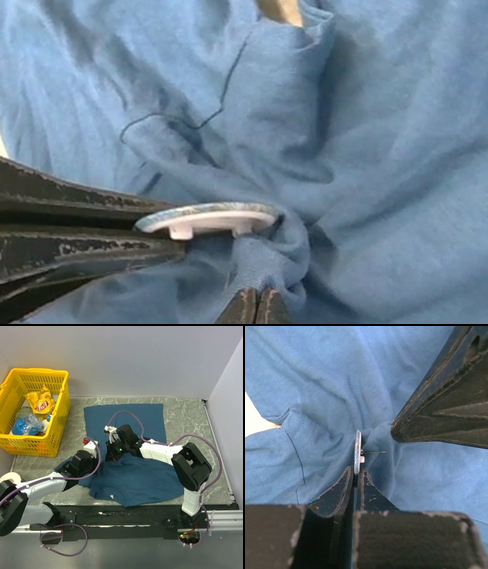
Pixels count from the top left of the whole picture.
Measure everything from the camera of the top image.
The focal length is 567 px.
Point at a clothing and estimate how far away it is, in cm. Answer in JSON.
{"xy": [483, 109], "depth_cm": 16.8}
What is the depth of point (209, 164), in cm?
21.3
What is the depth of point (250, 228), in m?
0.170
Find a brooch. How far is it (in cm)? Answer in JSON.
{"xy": [210, 218], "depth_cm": 16.2}
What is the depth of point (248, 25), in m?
0.180
